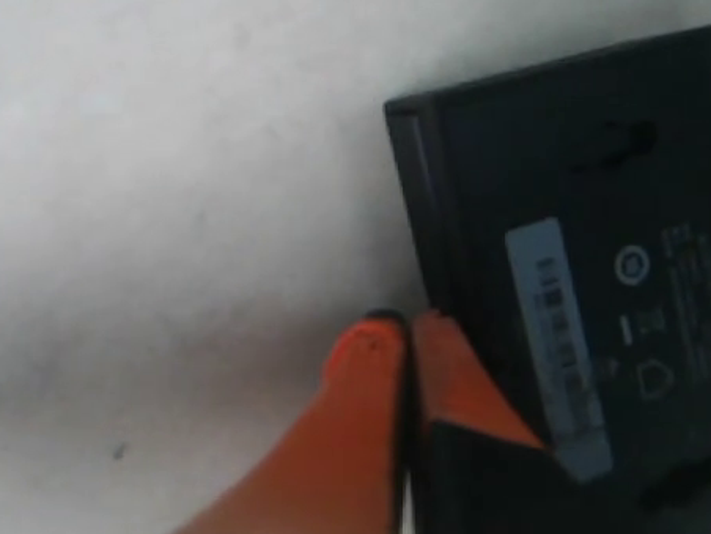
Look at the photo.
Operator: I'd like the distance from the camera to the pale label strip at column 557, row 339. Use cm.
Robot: 11.1 centimeters
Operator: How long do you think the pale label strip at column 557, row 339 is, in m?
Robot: 0.038 meters
